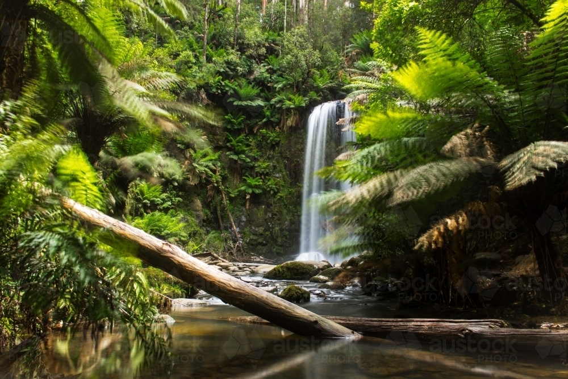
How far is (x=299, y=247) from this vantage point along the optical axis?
40.0ft

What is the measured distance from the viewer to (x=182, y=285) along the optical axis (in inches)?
219

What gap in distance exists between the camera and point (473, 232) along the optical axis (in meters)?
3.67

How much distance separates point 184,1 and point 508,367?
56.6 feet

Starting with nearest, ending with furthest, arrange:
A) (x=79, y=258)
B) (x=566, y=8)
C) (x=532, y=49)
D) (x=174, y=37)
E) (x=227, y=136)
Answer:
1. (x=79, y=258)
2. (x=566, y=8)
3. (x=532, y=49)
4. (x=174, y=37)
5. (x=227, y=136)

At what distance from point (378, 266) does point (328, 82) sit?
11.0 metres

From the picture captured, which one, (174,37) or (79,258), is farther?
(174,37)

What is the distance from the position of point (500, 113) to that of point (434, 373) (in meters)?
2.05

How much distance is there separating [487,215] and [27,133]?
10.6 ft

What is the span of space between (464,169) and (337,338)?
1590mm

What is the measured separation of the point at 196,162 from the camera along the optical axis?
11.3 metres

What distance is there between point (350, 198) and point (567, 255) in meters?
3.14

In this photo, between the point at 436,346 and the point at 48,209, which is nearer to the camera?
the point at 48,209

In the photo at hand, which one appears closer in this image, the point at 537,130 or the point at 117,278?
the point at 117,278

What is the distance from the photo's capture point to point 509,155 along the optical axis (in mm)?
2695

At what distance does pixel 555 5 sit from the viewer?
8.96 ft

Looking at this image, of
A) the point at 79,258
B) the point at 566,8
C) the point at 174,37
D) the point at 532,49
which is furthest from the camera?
the point at 174,37

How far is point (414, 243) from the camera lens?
13.0ft

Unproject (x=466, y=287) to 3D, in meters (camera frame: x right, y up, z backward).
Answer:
(1.74, -0.93, -3.71)

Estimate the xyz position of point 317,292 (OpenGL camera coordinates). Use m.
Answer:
(0.51, -1.56, -5.90)

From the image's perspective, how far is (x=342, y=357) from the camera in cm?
260

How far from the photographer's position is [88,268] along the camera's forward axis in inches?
73.6

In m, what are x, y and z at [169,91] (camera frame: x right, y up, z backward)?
(-2.42, 2.08, -8.20)
